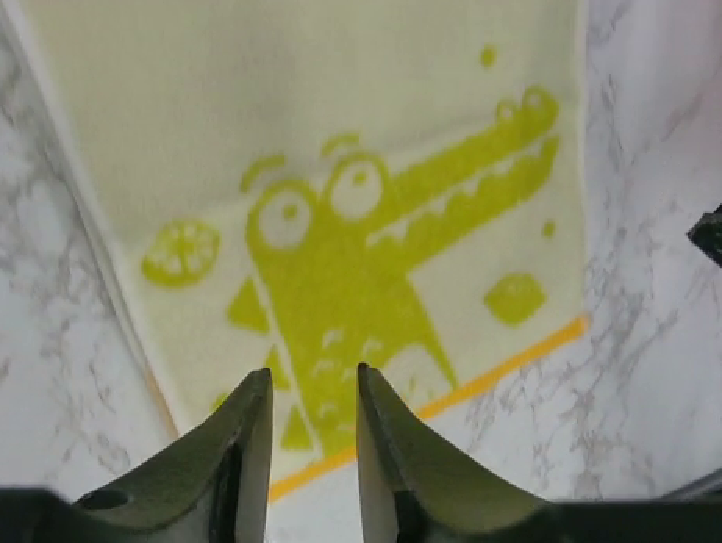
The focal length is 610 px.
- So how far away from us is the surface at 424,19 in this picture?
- 27.5 centimetres
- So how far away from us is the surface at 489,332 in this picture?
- 34.3 centimetres
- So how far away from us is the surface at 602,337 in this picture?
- 40.3 centimetres
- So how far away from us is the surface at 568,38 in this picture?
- 32.1 centimetres
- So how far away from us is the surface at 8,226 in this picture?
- 20.7 centimetres
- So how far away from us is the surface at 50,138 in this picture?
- 20.8 centimetres
